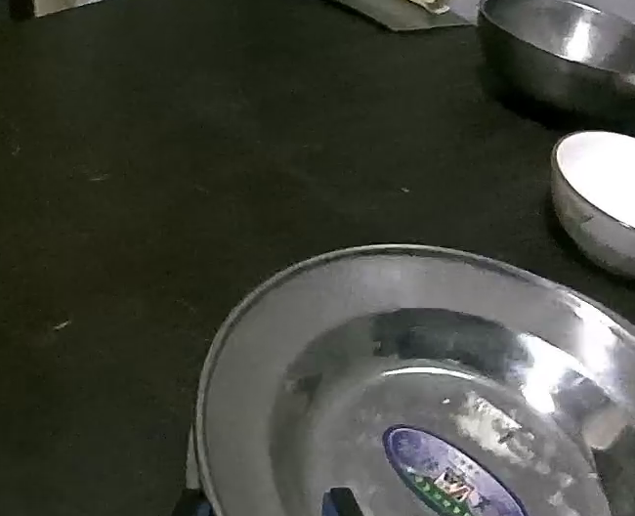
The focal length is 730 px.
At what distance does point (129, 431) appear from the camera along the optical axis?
0.22 metres

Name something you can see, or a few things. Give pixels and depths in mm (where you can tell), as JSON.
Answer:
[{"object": "shiny steel plate", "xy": [456, 403], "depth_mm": 219}, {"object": "dark table", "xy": [65, 207], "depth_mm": 315}, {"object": "steel bowl", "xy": [573, 51]}]

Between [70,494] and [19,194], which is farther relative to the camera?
[19,194]

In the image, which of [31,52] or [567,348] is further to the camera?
[31,52]

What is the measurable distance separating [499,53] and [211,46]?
0.18m

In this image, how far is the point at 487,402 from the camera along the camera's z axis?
22.2cm

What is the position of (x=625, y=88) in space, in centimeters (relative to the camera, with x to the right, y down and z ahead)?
(17.3, -9.8, 37.9)

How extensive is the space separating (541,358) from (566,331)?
0.01 m

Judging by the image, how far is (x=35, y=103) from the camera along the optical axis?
0.39m

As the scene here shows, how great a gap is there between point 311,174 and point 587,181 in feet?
0.43

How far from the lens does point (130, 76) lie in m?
0.42

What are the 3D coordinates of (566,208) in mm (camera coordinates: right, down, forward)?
(107, -23, 304)

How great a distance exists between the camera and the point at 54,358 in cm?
24.5

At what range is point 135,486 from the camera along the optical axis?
0.21 meters

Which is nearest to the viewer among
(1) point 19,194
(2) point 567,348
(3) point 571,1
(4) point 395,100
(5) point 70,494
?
(5) point 70,494

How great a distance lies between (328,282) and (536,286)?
7.2cm

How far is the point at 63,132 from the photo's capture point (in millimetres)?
366

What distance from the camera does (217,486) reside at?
153mm
